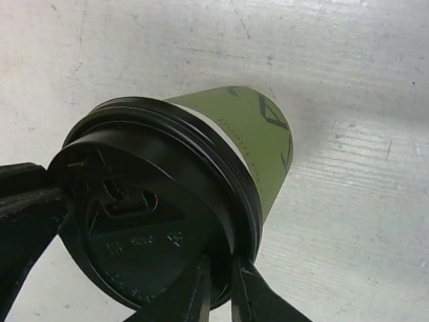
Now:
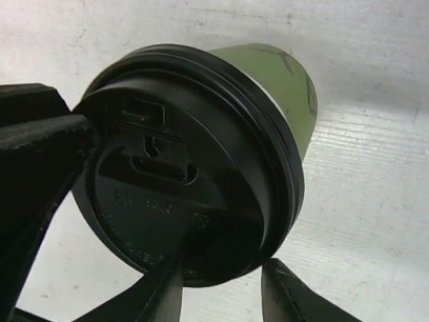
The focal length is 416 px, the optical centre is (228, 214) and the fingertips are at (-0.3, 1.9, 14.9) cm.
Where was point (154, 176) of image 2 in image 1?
[125, 216]
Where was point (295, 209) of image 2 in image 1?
[258, 236]
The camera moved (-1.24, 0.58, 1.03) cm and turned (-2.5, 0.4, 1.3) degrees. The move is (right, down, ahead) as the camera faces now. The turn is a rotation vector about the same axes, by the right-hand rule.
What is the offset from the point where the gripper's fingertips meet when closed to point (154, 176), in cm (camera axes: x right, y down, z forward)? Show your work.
Match in image 1: (125, 216)
Lens distortion: small
Corrected for the turn = (125, 216) rotated by (2.5, -0.4, -1.3) degrees = (122, 200)
Shift in x = 122 - 154 = -32 px
Pixels from centre = 122 - 228 = -106 px
Depth = (focal length * move right - pixels from centre * move ahead) / shift = (416 * (-1.24) - (-106) * 1.03) / (-32) = (-515.84 - (-109.18)) / (-32) = -406.66 / (-32) = 12.7 cm
Right of the camera = (x - centre x) * depth / focal length = (154 - 228) * 12.7 / 416 = -2.3 cm
Down from the camera = (y - centre y) * depth / focal length = (176 - 214) * 12.7 / 416 = -1.2 cm
Offset = (right, down, depth) - fingertips = (-2.3, -1.2, 12.7) - (-0.3, 1.9, 14.9) = (-2.0, -3.1, -2.2) cm
Between the fingers? no
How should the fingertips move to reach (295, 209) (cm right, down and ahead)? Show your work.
Match in image 1: (258, 236)
Lens distortion: small
Corrected for the turn = (258, 236) rotated by (2.5, -0.4, -1.3) degrees = (255, 217)
Shift in x = 255 - 295 = -40 px
Pixels from centre = 255 - 228 = 27 px
Depth = (focal length * move right - pixels from centre * move ahead) / shift = (416 * (-1.24) - 27 * 1.03) / (-40) = (-515.84 - 27.81) / (-40) = -543.65 / (-40) = 13.6 cm
Right of the camera = (x - centre x) * depth / focal length = (295 - 228) * 13.6 / 416 = 2.2 cm
Down from the camera = (y - centre y) * depth / focal length = (209 - 214) * 13.6 / 416 = -0.2 cm
Offset = (right, down, depth) - fingertips = (2.2, -0.2, 13.6) - (-0.3, 1.9, 14.9) = (2.5, -2.1, -1.3) cm
Between the fingers? no
